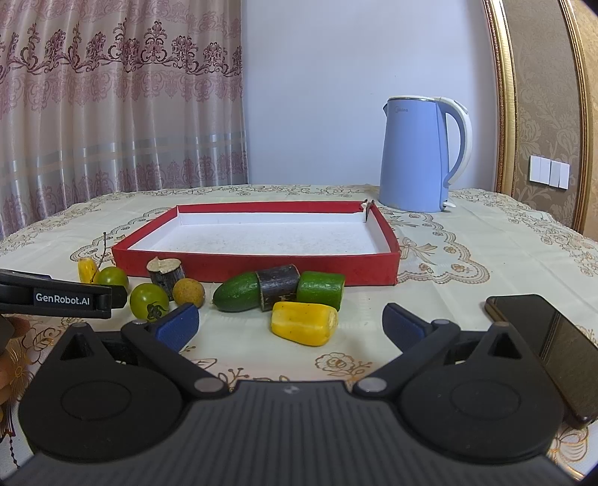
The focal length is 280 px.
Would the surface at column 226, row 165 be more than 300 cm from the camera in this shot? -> No
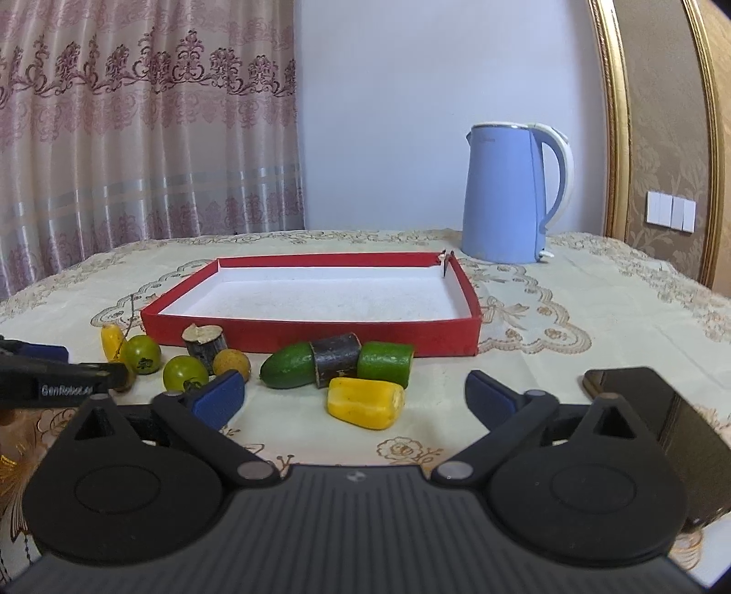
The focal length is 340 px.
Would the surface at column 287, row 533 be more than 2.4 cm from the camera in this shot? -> Yes
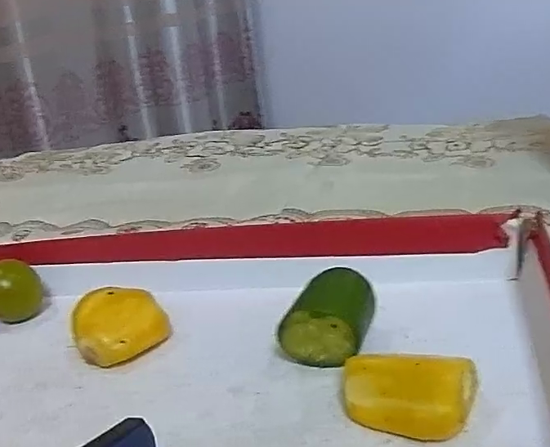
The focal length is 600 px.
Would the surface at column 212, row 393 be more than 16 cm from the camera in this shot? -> Yes
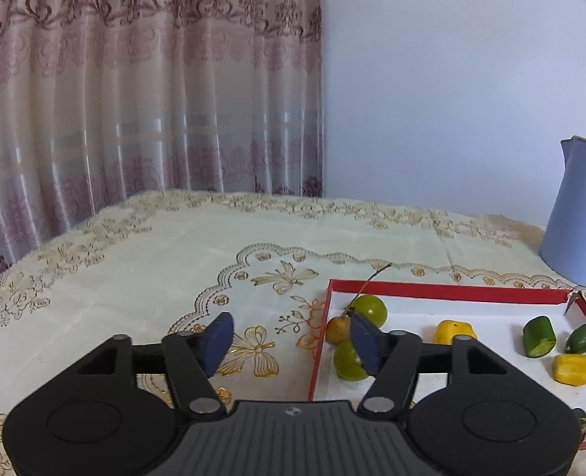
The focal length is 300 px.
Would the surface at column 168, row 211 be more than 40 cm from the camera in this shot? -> Yes
